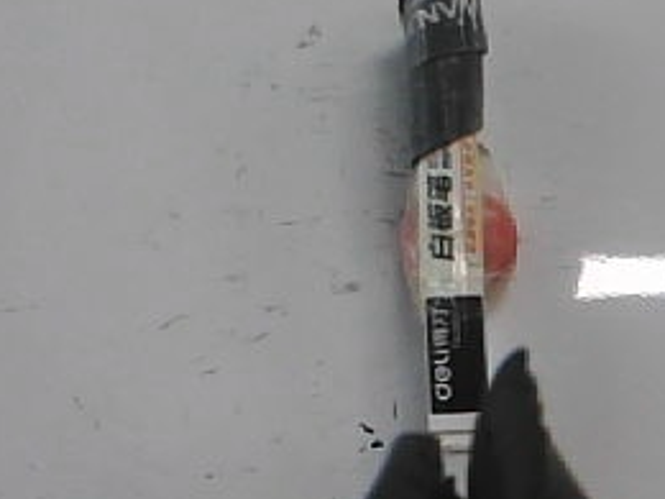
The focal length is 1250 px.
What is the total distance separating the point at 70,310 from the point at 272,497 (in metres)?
0.07

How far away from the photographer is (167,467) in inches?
13.31

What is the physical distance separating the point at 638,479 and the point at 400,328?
74mm

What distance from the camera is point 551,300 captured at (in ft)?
1.07

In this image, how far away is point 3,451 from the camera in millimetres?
344

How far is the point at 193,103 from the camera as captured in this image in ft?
1.13

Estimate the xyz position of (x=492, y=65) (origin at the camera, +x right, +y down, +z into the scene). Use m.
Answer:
(0.043, -0.050, 0.337)

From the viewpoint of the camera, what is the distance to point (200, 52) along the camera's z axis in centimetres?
34.7

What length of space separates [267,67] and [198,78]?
0.74 inches

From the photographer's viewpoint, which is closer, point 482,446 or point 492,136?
point 482,446

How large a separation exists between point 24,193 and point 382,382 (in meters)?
0.11

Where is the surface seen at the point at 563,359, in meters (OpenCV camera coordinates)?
(0.061, 0.029, 0.326)

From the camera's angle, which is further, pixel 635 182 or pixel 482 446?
pixel 635 182

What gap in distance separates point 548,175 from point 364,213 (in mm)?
50

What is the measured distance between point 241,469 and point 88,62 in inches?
4.61

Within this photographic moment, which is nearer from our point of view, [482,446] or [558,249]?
[482,446]

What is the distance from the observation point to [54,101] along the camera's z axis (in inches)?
13.80

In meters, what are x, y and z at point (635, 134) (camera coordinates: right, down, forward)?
(0.081, -0.031, 0.330)

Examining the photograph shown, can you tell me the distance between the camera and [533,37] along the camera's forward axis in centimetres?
33.7

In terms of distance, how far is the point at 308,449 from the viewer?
33.3 cm

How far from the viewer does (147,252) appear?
34.3 cm
